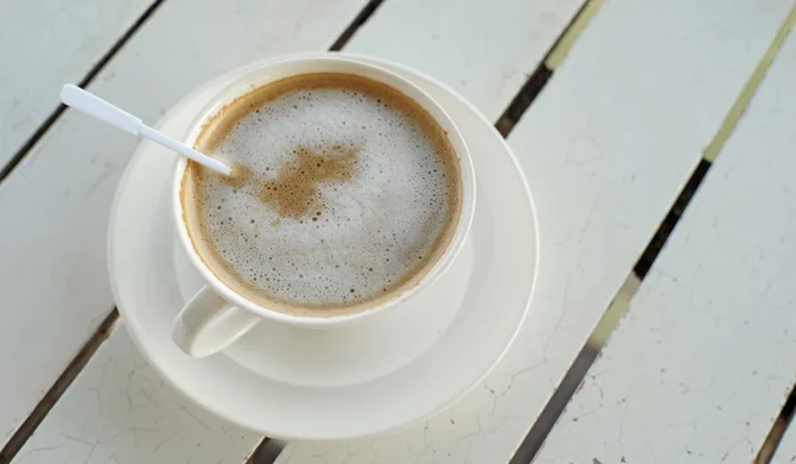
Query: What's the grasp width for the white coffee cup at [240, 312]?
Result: 90 millimeters
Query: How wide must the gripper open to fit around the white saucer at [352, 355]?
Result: 146 millimeters
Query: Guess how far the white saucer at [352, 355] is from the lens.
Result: 421 millimeters
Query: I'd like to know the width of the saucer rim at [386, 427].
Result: 148 millimeters
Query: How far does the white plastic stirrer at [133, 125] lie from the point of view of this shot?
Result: 390 millimeters
